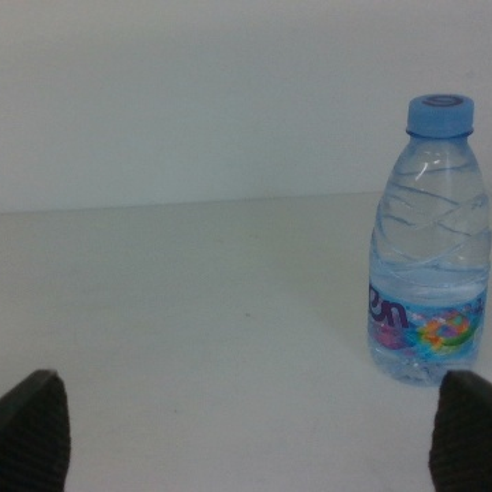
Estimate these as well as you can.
Q1. In a list sorted by increasing x-coordinate, would an object exactly at the image centre come before or after the bottle at <431, 233>?
A1. before

Q2. From which side should air be blown at the bottle at <431, 233> to move it toward the photo's middle, left or right?
A2. right

